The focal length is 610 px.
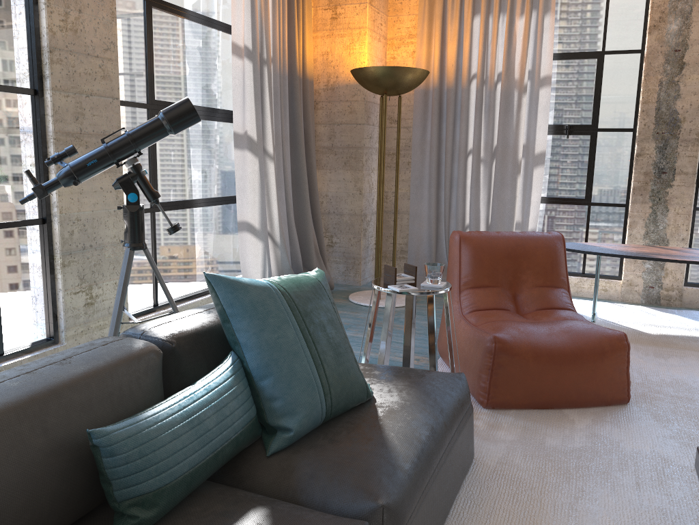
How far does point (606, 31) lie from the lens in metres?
4.98

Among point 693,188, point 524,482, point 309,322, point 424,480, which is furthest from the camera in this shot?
point 693,188

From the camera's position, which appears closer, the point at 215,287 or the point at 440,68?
the point at 215,287

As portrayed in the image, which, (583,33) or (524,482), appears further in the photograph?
(583,33)

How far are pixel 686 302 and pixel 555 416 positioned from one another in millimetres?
2912

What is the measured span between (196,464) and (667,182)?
15.5 feet

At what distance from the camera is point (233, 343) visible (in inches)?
66.7

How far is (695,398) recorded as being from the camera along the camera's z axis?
3043 millimetres

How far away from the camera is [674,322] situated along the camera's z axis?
450cm

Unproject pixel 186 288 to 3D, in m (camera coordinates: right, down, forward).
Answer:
(-1.12, 0.18, 4.15)

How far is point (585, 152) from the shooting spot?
5.19 meters

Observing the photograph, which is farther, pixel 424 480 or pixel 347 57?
pixel 347 57

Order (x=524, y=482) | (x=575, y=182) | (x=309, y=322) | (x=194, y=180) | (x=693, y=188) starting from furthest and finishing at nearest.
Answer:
(x=575, y=182), (x=693, y=188), (x=194, y=180), (x=524, y=482), (x=309, y=322)

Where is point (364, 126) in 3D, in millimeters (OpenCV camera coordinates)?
(129, -1195, 5311)

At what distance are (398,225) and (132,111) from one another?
296 cm

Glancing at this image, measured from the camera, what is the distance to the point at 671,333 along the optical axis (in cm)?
419

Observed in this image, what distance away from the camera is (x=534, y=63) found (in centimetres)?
502

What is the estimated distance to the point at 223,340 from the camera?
177 centimetres

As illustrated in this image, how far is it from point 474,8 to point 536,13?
20.4 inches

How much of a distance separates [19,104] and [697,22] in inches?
187

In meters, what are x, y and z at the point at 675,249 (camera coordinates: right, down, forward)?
(2.44, -0.10, 4.53)

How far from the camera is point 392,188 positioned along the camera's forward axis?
5.84 m

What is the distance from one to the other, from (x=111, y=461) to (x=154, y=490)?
0.11 meters
